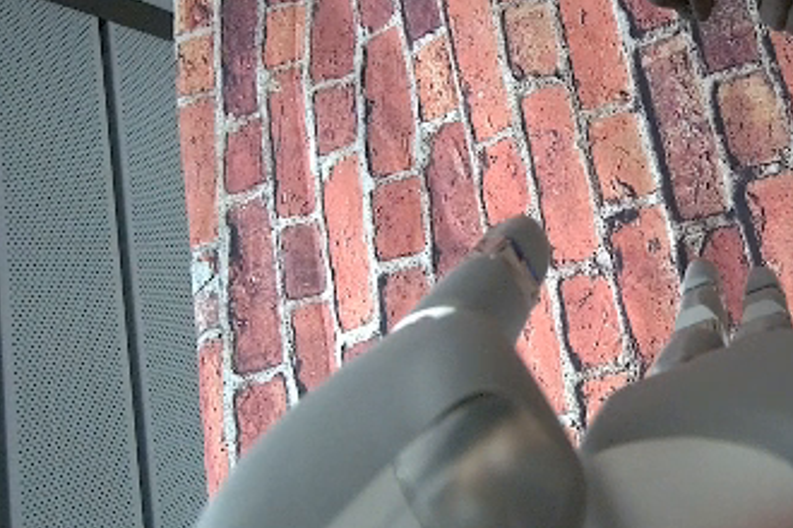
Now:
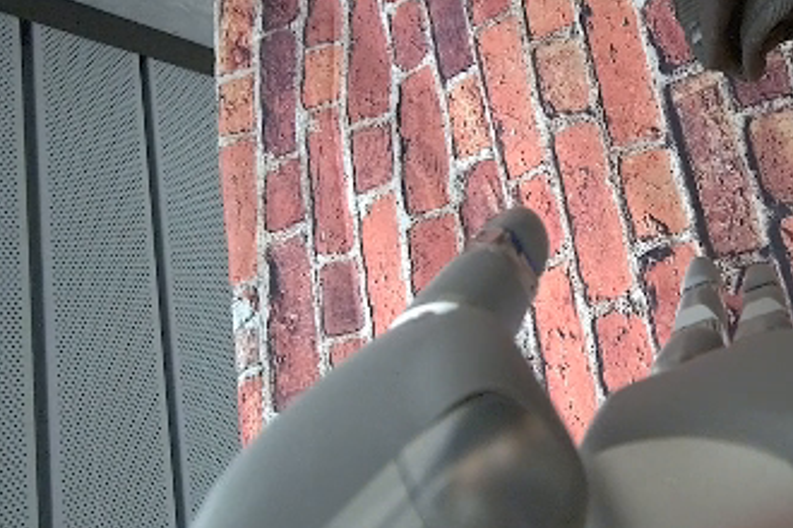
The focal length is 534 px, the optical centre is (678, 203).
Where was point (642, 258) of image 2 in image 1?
[608, 220]
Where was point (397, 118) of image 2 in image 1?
[362, 80]
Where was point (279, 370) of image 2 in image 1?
[240, 334]
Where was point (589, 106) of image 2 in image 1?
[559, 70]
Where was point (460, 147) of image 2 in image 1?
[426, 109]
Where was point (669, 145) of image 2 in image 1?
[637, 109]
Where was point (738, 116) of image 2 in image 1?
[707, 81]
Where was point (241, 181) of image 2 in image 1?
[200, 142]
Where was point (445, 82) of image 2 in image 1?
[411, 44]
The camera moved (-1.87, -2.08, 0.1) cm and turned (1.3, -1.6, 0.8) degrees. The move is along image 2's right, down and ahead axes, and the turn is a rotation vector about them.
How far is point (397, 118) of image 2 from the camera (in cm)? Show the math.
In image 1: (362, 80)
Lens distortion: small, but non-square pixels can throw off triangulation
Depth: about 67.7 cm
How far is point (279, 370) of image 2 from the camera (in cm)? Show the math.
In image 1: (240, 334)
Lens distortion: small, but non-square pixels can throw off triangulation
Depth: about 63.3 cm
